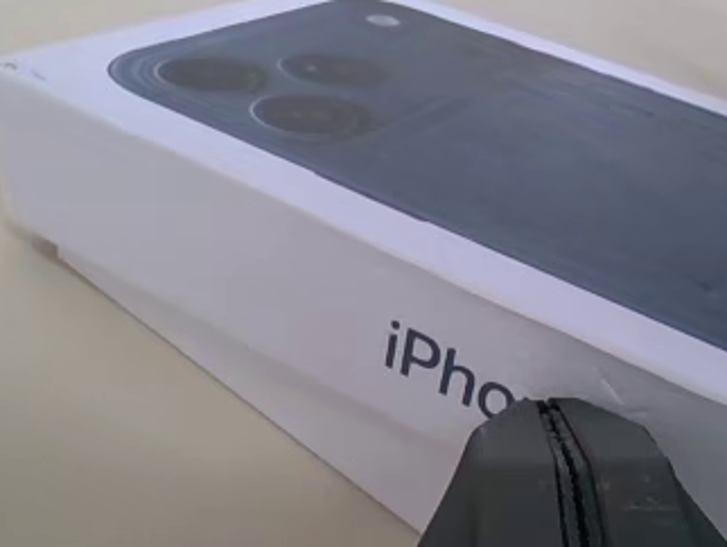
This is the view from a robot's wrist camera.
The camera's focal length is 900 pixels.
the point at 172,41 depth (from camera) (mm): 158
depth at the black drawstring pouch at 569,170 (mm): black drawstring pouch not found
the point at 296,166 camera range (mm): 121
